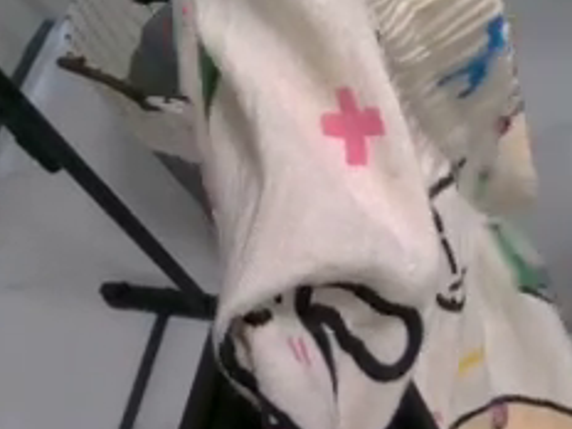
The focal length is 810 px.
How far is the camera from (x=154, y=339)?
1.259 meters

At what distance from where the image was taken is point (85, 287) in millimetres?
1363

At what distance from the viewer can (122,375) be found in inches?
49.04

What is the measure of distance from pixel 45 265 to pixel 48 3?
2.017ft

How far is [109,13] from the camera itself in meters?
1.146

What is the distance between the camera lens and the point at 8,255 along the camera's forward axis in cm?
145.5

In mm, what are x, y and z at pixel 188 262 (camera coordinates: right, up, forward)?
(-165, -82, 1327)

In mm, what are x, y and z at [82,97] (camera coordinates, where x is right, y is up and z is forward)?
(-414, 234, 1620)

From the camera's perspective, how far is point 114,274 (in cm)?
135.9

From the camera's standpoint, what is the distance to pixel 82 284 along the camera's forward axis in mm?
1366

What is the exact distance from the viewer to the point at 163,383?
1.217 meters

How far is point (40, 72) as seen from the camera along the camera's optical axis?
1692mm

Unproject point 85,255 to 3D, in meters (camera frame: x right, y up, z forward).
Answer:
(-0.360, -0.073, 1.401)
